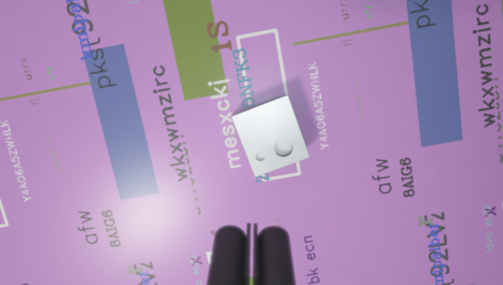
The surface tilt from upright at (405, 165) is 90°.
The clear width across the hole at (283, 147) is 0.019 metres.
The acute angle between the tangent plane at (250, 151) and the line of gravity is 90°.
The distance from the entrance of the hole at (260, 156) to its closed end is 0.005 metres.
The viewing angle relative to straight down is 10°.
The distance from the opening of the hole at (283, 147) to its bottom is 0.010 metres.
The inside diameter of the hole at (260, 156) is 0.010 metres.
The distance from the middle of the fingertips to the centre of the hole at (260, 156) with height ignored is 0.020 metres.
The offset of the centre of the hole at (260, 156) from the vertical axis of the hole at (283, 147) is 0.025 metres.
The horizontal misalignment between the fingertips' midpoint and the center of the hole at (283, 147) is 0.032 metres.
